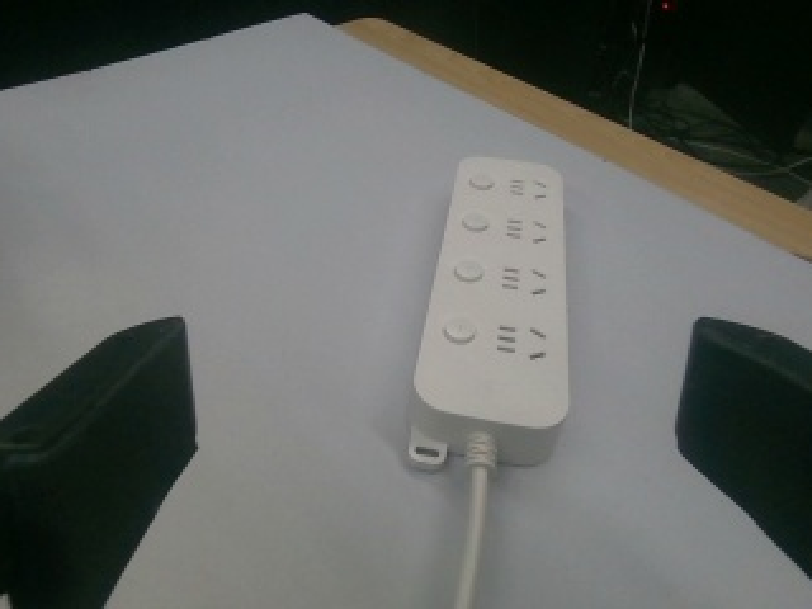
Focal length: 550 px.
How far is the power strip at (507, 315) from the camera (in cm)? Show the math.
Real size ≈ 6.5 cm
Edge pixels: (430, 311), (565, 319)
Apparent size = sqrt((565 - 430)^2 + (319 - 311)^2) = 135 px
Distance from the camera = focal length * real size / apparent size = 550 * 6.5 / 135 = 26.5 cm
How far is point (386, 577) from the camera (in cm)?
21.1
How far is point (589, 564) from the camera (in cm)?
21.7
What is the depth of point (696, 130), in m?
1.945
